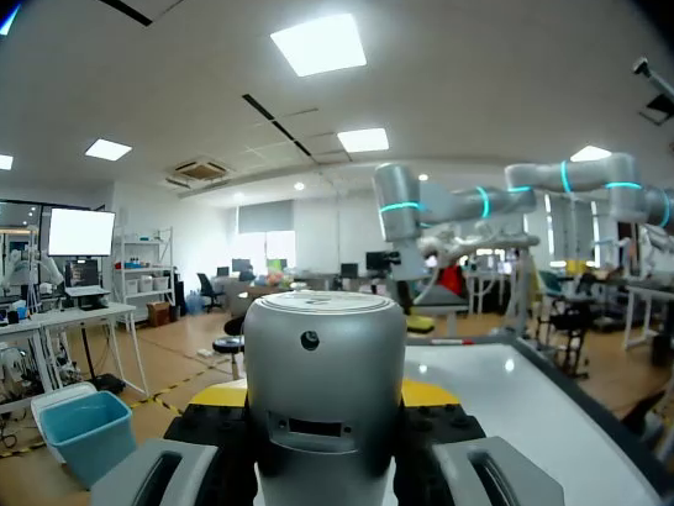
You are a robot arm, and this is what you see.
(1) Where along the depth axis is the spot at column 298, row 154, counting from the camera? Answer in inches. No need to be exact.
Solution: around 147 inches
(2) How far into the scene is the spot at column 512, row 136, counting from the camera? Answer in inches. No need to be exact.
Solution: around 104 inches
(3) Distance to the spot at column 228, row 110 exceeds distance to the probe at column 324, row 385 by how much? Answer in inches. No need to be exact.
Solution: around 88 inches
(4) Relative to the camera, is the spot at column 208, row 380 nearer than the spot at column 335, row 394? Yes or no?
Solution: no
